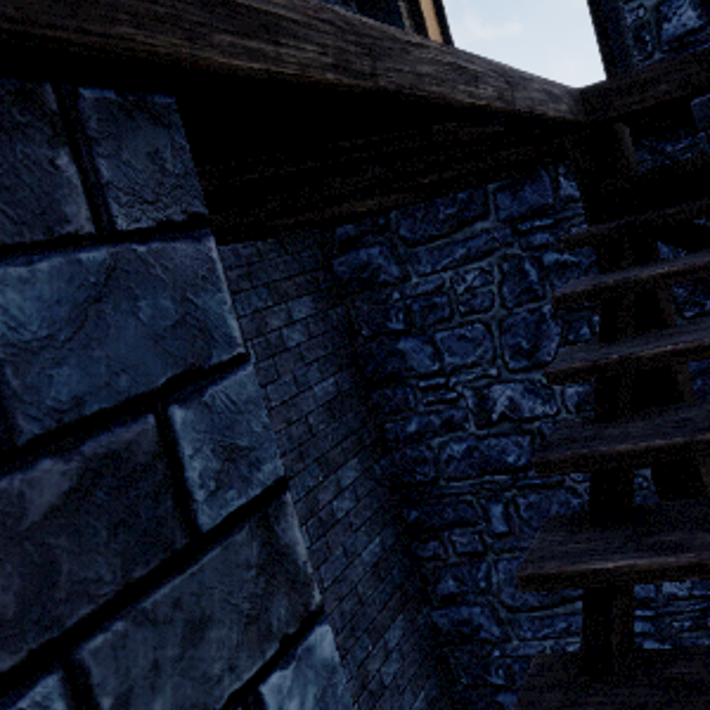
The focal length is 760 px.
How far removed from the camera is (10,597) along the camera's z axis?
0.77 m

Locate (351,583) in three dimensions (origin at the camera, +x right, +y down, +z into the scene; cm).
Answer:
(4, 186, 663)

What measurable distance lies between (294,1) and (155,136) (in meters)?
0.37

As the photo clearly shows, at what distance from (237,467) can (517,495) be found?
20.2ft

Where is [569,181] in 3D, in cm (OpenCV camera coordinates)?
(178, -144, 591)

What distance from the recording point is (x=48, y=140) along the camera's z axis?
87cm

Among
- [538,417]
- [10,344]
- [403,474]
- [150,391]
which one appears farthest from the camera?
[403,474]

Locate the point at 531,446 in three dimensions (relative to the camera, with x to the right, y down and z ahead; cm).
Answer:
(161, 79, 668)

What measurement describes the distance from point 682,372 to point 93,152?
10.1 ft

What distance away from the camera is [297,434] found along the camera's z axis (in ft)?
20.8

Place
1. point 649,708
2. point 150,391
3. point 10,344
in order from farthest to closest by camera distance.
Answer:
1. point 649,708
2. point 150,391
3. point 10,344

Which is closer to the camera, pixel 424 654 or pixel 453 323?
pixel 453 323

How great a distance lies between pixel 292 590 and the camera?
3.58 ft

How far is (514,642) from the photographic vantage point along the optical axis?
726 cm

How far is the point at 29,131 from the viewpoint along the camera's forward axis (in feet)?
2.80

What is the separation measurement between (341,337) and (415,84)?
5610 millimetres

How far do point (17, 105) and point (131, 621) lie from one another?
0.55 m

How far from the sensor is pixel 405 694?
704 centimetres

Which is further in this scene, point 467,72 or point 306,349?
point 306,349

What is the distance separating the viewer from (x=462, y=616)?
24.5 ft

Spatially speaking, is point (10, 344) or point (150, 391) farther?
point (150, 391)

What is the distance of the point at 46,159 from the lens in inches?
34.1

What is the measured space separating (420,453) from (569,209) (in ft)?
8.88
